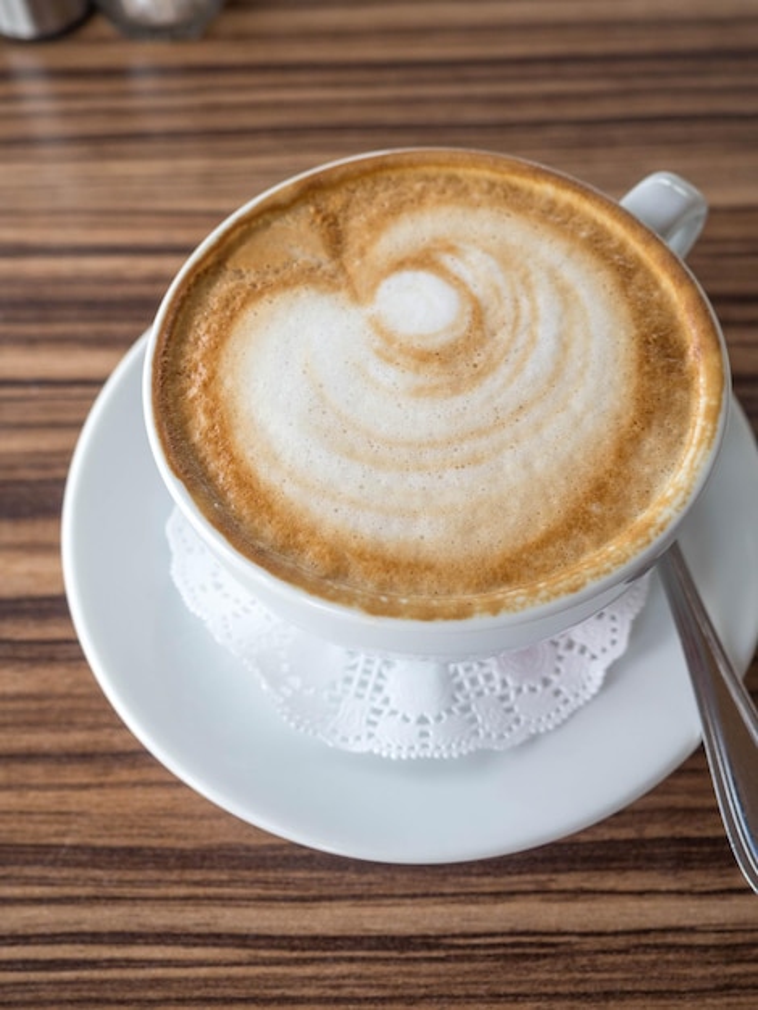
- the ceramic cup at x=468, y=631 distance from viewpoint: 0.293m
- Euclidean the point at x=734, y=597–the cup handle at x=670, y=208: 0.087m
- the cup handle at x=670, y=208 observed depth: 0.359m
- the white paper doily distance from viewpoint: 0.332m
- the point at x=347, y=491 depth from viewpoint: 0.310m
